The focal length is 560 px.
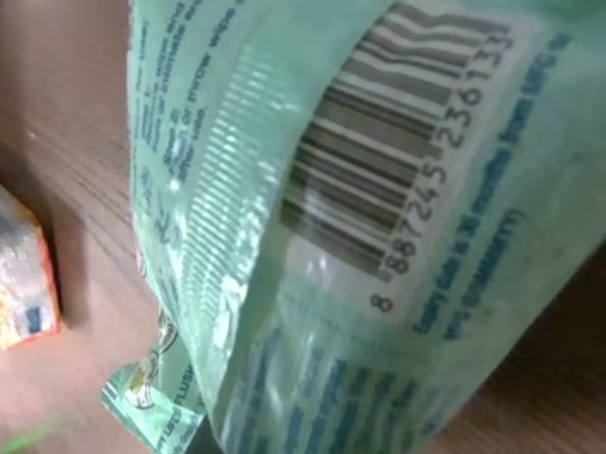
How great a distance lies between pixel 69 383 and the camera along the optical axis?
0.824ft

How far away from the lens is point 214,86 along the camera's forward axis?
2.88 inches

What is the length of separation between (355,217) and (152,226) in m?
0.037

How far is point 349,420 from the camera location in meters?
0.064

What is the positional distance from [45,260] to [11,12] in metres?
0.095

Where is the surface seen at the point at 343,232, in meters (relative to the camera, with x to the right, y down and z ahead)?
(0.005, 0.001, 0.062)

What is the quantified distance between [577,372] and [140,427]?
8.3 centimetres

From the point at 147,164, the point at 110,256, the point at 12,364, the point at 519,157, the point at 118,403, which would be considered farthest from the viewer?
the point at 12,364

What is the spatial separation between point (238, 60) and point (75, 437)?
0.251 meters

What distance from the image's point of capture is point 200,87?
0.245ft

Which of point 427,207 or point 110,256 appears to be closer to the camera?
point 427,207

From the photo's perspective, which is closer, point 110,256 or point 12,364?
point 110,256

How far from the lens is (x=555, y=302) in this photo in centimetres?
8.4

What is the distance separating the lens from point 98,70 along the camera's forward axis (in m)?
0.163

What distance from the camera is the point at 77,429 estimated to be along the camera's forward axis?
0.259 meters

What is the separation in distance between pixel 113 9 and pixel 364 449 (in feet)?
0.439

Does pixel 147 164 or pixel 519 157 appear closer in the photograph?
pixel 519 157

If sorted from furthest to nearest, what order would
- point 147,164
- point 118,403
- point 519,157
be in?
point 118,403 → point 147,164 → point 519,157

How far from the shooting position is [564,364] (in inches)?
3.34

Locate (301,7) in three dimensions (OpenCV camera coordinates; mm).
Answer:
(0, -28, 70)

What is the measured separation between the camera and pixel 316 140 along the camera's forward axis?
0.063m

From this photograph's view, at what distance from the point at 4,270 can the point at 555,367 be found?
0.196 meters

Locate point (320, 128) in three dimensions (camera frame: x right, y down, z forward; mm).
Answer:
(2, -11, 63)
